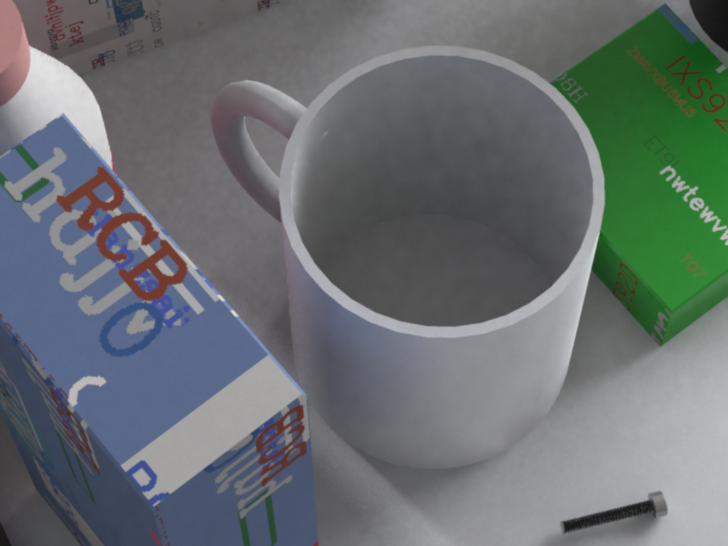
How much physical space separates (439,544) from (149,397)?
0.660ft

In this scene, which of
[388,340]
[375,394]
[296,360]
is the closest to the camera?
[388,340]

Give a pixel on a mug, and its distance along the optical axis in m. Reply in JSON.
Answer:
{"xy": [427, 241], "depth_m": 0.662}

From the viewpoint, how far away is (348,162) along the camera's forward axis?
0.613 m

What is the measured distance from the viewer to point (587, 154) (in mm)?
563

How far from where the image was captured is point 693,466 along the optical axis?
0.636 meters

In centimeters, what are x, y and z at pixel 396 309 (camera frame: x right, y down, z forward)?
(1.0, 1.1, 65.2)

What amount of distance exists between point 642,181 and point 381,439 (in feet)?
0.367

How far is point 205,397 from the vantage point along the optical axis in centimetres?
44.4

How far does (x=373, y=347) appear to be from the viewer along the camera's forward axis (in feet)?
1.830

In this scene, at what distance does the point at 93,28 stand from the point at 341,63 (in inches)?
3.20

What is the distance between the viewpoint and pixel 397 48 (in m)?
0.694

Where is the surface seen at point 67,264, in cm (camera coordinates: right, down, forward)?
(-6.3, -0.2, 45.6)

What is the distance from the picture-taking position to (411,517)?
629 millimetres

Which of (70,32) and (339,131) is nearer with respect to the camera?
(339,131)

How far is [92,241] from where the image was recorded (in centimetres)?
45.9

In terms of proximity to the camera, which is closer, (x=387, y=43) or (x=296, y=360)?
(x=296, y=360)

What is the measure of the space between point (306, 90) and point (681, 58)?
120 millimetres
